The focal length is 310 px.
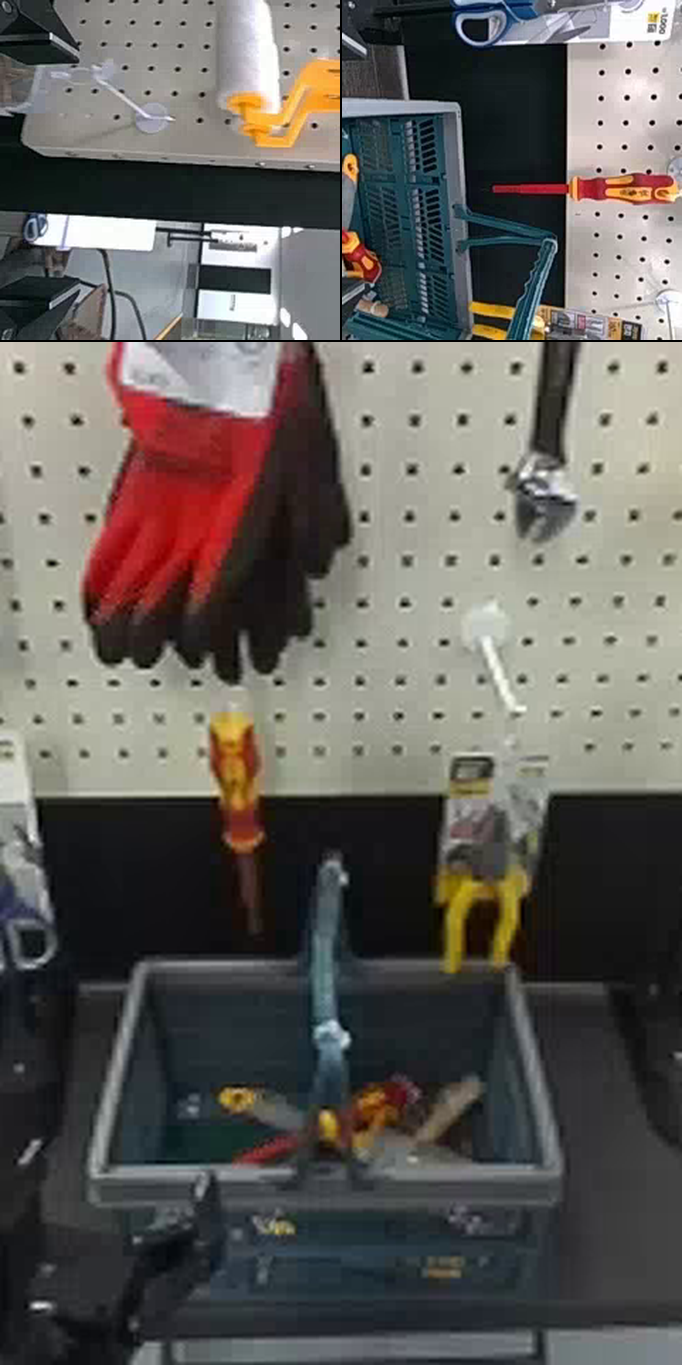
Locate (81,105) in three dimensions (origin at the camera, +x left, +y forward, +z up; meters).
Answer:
(0.091, 0.346, 0.068)

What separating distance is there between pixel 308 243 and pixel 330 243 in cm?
21.2

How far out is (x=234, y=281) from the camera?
3252 mm

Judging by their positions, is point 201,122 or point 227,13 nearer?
point 227,13

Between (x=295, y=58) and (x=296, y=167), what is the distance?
11.7 centimetres

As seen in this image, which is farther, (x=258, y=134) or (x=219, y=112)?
(x=219, y=112)

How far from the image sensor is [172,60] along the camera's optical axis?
33.8 centimetres

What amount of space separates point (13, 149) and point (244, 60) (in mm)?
302

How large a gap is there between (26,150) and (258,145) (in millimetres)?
275

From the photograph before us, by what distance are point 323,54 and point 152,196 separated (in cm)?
23.9

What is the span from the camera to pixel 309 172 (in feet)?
1.014

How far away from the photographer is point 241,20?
20.5 cm

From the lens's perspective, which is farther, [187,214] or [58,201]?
[58,201]

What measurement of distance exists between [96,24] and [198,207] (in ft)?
0.781

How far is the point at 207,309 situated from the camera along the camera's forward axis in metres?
3.383

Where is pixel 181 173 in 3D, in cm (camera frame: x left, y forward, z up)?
(-1.4, 33.9, -0.4)

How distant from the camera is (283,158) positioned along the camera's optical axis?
0.289m

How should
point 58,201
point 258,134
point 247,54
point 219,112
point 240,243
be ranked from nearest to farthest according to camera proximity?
point 247,54 → point 258,134 → point 219,112 → point 58,201 → point 240,243

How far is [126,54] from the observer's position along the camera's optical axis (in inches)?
13.80

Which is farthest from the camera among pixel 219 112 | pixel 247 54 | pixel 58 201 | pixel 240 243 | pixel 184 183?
pixel 240 243

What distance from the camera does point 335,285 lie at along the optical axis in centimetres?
267.8

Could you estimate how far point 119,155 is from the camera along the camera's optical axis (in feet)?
1.094

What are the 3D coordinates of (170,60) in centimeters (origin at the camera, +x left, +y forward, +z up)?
(-0.2, 33.8, 11.9)
